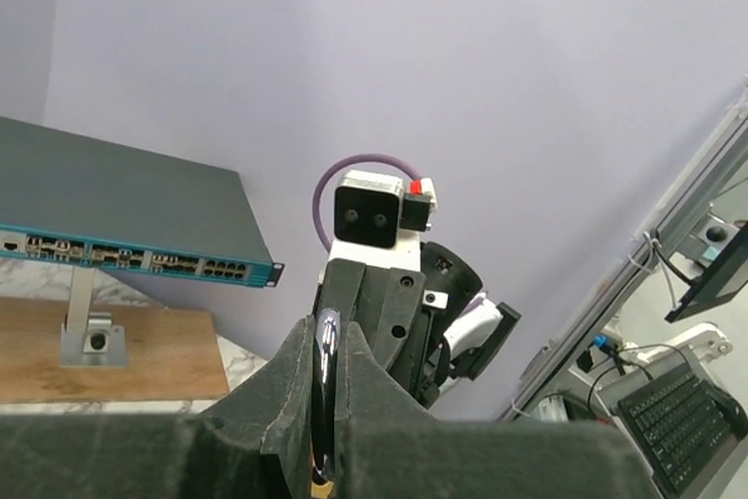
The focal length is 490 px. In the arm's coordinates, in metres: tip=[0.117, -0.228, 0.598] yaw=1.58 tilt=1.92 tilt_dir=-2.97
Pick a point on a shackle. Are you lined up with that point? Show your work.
Shackle: pixel (327, 365)
Where the gripper would land if lowered straight down: below the image
Error right in the image: about -0.003 m
Error up in the image: about -0.028 m (measured parallel to the ground, though from here the point appears above the landing spot)
Image right, in the arm's axes = (cos(yaw), sin(yaw)) = (cos(1.58), sin(1.58)) = (-0.009, 1.000)
Image up, in the arm's axes = (-sin(yaw), cos(yaw)) = (-1.000, -0.009)
Move = error right * image right + error up * image up = -0.003 * (-0.009, 1.000) + (-0.028) * (-1.000, -0.009) = (0.028, -0.003) m
Target = tip + move = (0.117, -0.228) + (0.028, -0.003) = (0.145, -0.231) m
Distance to move = sqrt(0.028^2 + (-0.003)^2) = 0.028 m
Lined up (within 0.02 m)? 0.028 >= 0.02, so no
